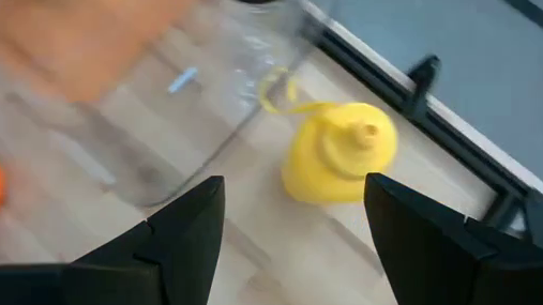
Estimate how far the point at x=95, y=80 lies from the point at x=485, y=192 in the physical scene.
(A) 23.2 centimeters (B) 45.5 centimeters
(B)
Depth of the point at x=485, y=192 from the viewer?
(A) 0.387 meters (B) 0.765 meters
(A)
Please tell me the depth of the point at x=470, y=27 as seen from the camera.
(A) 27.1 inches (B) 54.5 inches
(B)
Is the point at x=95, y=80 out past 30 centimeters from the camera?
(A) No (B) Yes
(B)
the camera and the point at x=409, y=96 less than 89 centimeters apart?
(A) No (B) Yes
(B)
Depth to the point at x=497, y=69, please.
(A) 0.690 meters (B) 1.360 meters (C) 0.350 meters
(B)
